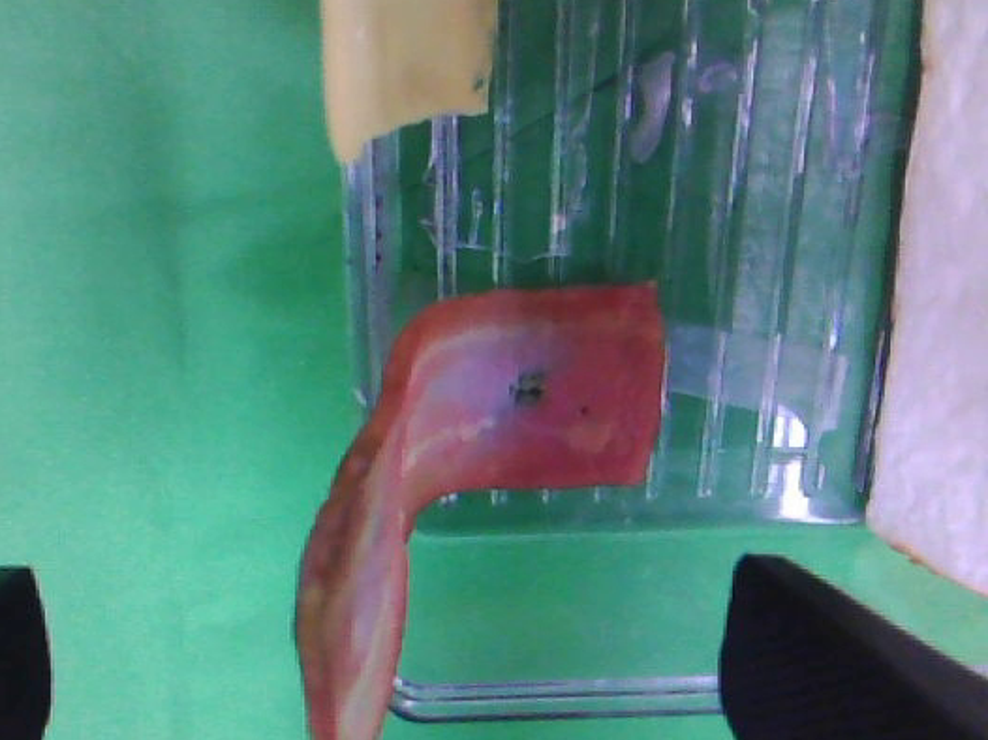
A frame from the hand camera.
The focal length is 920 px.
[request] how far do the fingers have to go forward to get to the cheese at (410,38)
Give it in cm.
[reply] Approx. 4.6 centimetres
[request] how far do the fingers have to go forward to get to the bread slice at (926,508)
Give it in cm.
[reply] Approx. 5.4 centimetres
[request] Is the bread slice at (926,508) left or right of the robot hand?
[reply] Right
